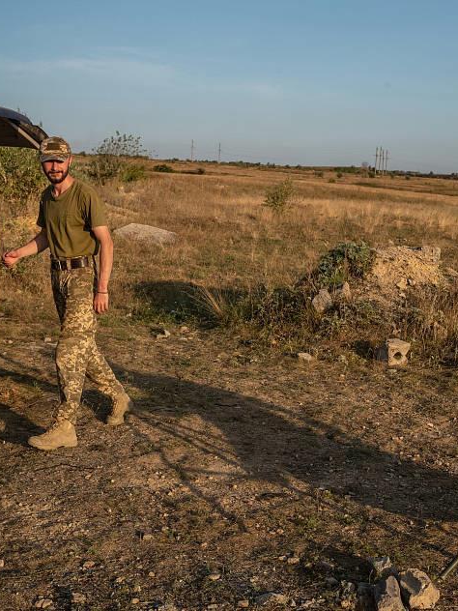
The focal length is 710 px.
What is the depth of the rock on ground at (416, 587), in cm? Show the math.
Edges: (401, 589), (439, 589)
Physical size: about 17.7 cm
Size in the image = 439 - 401 = 38 px
Depth = focal length * physical size / size in the image = 710 * 17.7 / 38 = 330.7 cm
